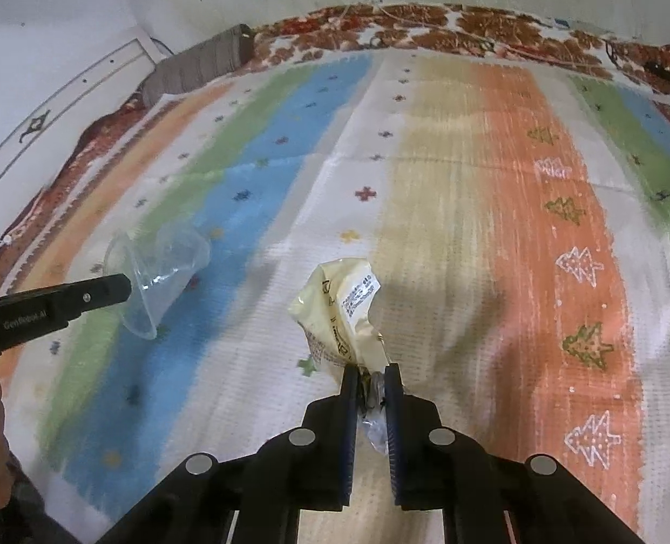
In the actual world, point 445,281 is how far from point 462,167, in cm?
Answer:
About 14.7 cm.
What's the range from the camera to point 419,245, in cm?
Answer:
About 25.9 cm.
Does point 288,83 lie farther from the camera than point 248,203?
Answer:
Yes.
